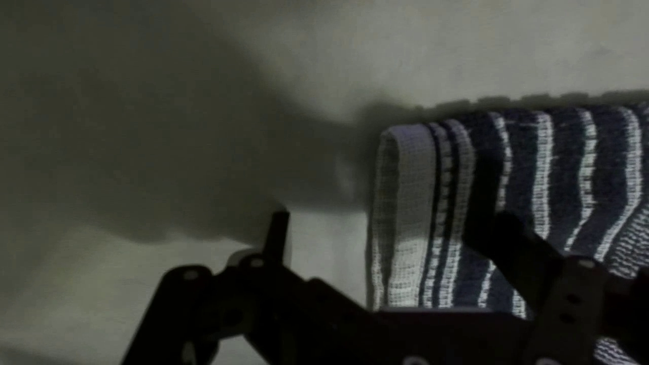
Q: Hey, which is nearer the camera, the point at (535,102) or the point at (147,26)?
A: The point at (147,26).
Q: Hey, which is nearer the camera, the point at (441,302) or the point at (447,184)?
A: The point at (447,184).
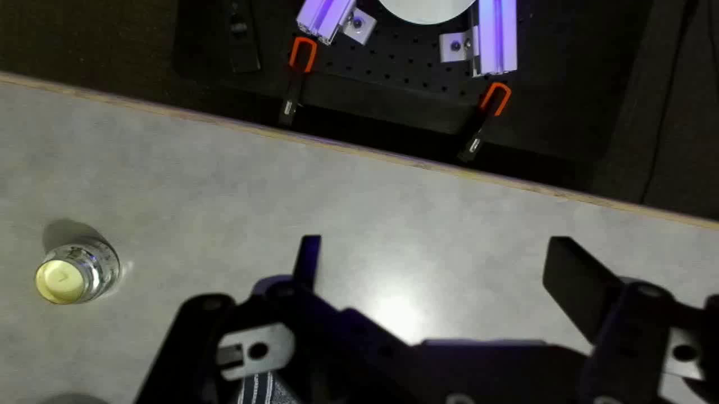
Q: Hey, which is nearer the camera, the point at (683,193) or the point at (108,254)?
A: The point at (108,254).
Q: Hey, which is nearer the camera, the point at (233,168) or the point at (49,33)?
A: The point at (233,168).
